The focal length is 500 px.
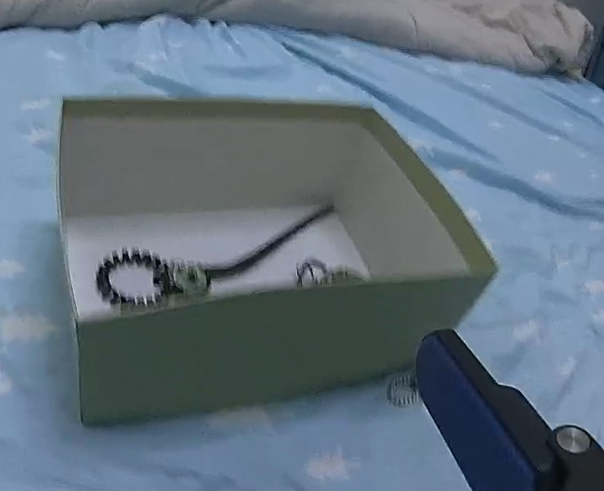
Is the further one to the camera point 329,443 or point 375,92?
point 375,92

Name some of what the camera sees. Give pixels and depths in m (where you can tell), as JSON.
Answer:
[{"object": "open green box", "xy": [240, 357], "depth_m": 0.252}, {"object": "black cord", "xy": [273, 241]}, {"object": "black bead bracelet", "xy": [129, 279]}]

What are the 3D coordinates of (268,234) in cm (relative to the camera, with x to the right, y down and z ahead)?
(-2.8, -0.9, 41.4)

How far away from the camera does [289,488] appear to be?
265 millimetres

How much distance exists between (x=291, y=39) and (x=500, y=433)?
2.412ft

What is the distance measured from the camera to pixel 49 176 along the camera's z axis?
0.391m

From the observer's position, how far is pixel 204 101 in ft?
1.093

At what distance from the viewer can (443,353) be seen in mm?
106

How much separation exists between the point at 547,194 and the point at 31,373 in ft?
1.907

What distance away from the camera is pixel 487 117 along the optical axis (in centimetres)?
72.0

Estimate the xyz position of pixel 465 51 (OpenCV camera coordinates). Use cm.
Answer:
(32.6, -35.5, 88.4)

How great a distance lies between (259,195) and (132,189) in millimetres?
107

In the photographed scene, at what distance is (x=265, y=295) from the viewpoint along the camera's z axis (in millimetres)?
226

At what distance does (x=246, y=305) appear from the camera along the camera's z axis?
0.225 m

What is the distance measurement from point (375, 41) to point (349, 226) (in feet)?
1.630

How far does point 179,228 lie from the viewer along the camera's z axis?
38.8 centimetres

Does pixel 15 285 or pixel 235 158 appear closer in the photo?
pixel 15 285

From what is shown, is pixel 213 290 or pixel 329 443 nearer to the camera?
pixel 329 443
